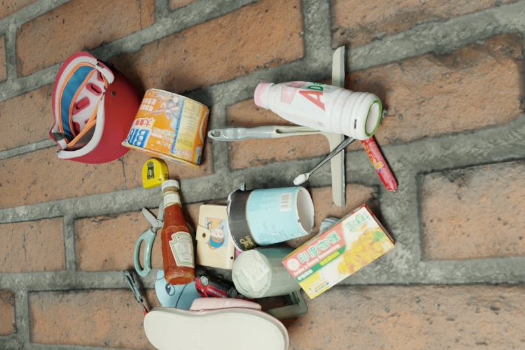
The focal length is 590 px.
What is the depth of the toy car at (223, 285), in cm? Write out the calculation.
Edge pixels: (201, 296), (252, 300)
True span across the view ~ 9.2 cm
Span in pixels = sqrt((252 - 201)**2 + (300 - 296)**2) = 51 px
Depth = focal length * true span / span in pixels = 590 * 9.2 / 51 = 106.4 cm
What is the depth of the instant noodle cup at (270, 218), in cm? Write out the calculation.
Edge pixels: (227, 218), (314, 218)
True span across the view ~ 14.3 cm
Span in pixels = 314 - 227 = 87 px
Depth = focal length * true span / span in pixels = 590 * 14.3 / 87 = 97.0 cm
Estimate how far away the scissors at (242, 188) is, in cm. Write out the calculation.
Edge pixels: (242, 181), (238, 254)
True span across the view ~ 13.0 cm
Span in pixels = sqrt((242 - 238)**2 + (254 - 181)**2) = 73 px
Depth = focal length * true span / span in pixels = 590 * 13.0 / 73 = 105.1 cm
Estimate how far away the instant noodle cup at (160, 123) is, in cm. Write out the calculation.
Edge pixels: (135, 116), (205, 138)
True span across the view ~ 13.5 cm
Span in pixels = sqrt((205 - 135)**2 + (138 - 116)**2) = 73 px
Depth = focal length * true span / span in pixels = 590 * 13.5 / 73 = 109.1 cm
